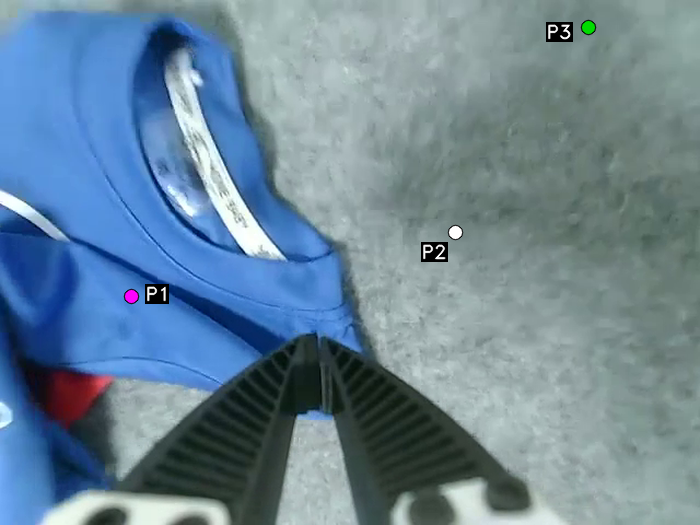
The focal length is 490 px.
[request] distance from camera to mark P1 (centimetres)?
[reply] 19.2 cm
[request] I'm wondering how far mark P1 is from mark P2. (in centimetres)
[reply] 12.7 cm
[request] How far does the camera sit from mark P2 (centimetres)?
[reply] 18.6 cm
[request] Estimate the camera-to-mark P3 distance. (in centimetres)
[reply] 17.5 cm
